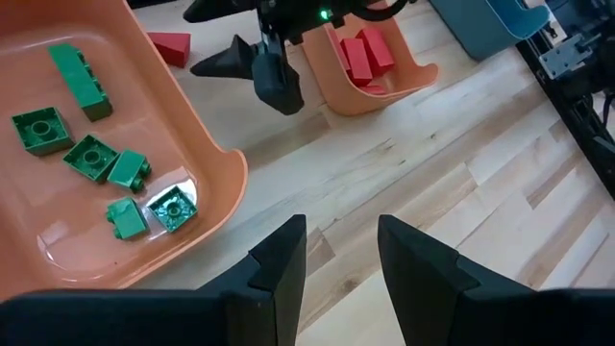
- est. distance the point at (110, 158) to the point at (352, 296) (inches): 11
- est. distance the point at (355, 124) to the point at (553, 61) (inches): 19
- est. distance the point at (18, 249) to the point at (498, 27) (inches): 25
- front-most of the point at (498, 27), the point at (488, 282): point at (488, 282)
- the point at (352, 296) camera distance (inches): 14
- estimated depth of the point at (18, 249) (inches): 10
